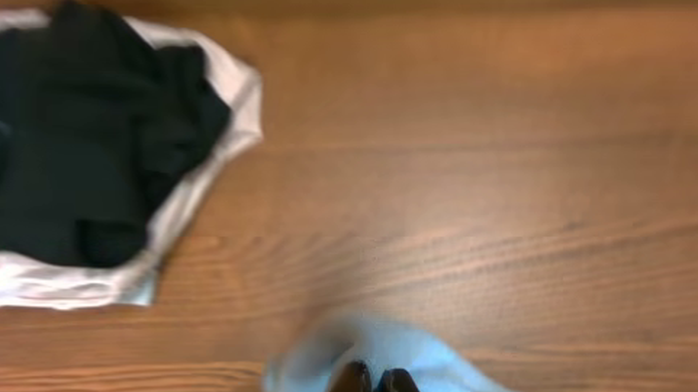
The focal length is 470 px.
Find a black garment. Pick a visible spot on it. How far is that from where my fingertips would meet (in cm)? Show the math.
Where the fingertips would meet: pixel (374, 387), depth ≈ 9.5 cm
Black garment: pixel (84, 112), depth ≈ 35.3 cm
Ahead = object depth − fingertip depth = 35.3 − 9.5 = 25.8 cm
Right of the fingertips ≈ -22.1 cm
Down from the fingertips ≈ -11.5 cm
Distance = √(ahead² + right² + down²) = √(25.8² + (-22.1)² + (-11.5)²) = 35.9 cm
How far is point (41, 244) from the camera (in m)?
0.34
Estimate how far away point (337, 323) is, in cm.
45.9
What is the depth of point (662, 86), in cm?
52.1
